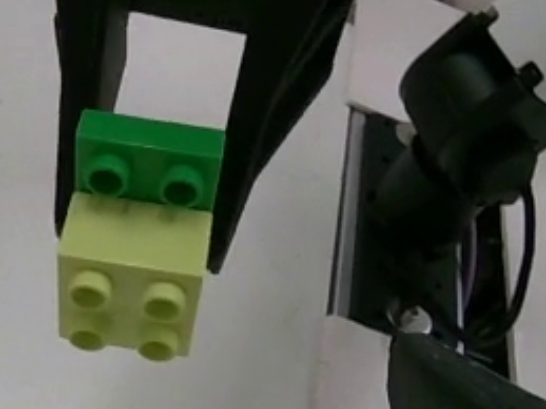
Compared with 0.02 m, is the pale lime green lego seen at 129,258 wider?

yes

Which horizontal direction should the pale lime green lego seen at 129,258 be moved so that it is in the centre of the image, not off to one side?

right

